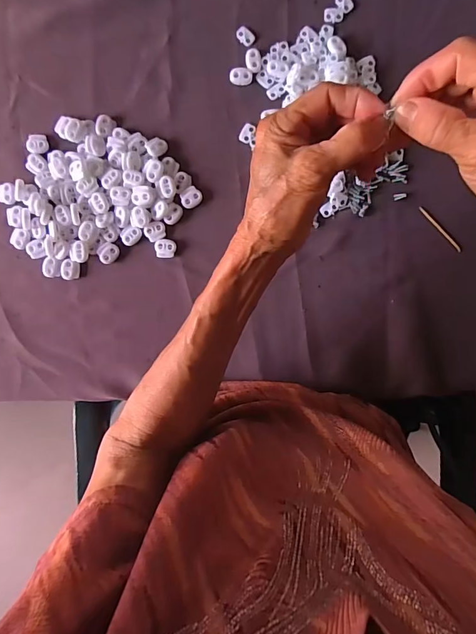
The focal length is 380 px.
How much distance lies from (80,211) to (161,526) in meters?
0.314

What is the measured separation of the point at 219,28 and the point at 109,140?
0.160 metres

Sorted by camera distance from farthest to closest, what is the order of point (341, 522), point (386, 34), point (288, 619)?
1. point (386, 34)
2. point (341, 522)
3. point (288, 619)

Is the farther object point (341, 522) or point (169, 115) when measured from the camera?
point (169, 115)

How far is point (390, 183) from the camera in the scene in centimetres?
39.0

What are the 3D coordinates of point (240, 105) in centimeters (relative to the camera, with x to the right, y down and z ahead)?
(0.3, -21.8, 39.2)

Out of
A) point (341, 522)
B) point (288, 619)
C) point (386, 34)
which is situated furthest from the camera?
point (386, 34)

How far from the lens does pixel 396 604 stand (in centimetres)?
20.1

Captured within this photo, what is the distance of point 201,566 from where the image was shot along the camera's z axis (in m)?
0.203

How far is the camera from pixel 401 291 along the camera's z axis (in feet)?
1.304

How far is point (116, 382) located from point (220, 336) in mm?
175

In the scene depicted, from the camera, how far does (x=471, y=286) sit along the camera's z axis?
39.8 centimetres

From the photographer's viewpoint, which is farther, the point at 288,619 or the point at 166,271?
the point at 166,271

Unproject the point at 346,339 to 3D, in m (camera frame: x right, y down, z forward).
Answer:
(0.116, 0.024, 0.407)

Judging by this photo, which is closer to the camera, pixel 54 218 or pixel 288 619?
pixel 288 619

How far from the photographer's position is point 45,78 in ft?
1.289

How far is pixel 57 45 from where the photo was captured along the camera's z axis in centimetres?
38.7

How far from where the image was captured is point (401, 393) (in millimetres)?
402

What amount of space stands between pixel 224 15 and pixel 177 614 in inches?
19.22

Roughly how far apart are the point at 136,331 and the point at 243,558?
0.254 m

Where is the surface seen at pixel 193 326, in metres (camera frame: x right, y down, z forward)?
(-0.034, 0.007, 0.288)

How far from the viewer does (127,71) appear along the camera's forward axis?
0.391 m

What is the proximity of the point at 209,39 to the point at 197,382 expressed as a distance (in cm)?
34.4
